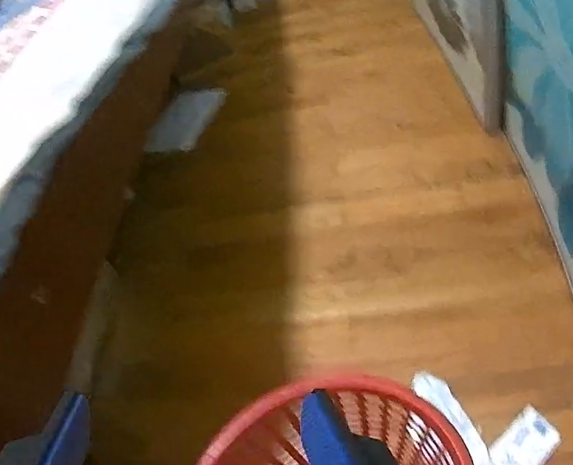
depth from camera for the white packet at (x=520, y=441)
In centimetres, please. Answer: 54.4 centimetres
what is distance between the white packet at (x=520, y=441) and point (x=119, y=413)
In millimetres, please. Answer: 693 millimetres
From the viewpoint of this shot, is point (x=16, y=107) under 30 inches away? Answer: yes
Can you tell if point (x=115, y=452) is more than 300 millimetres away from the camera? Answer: yes
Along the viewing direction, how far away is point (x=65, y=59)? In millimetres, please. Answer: 565 millimetres
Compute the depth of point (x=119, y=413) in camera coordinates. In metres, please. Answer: 0.744 metres
